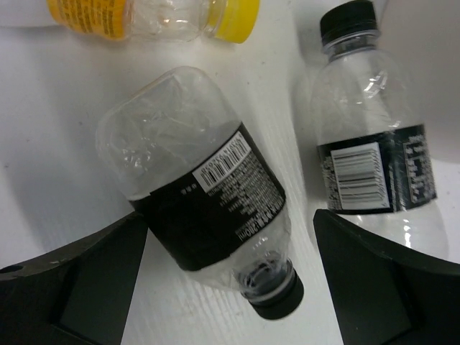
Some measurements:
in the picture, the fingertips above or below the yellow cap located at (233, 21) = Below
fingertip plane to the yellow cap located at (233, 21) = 7.2 cm
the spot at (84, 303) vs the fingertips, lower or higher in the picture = Lower
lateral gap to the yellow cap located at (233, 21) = Right 0.3 cm
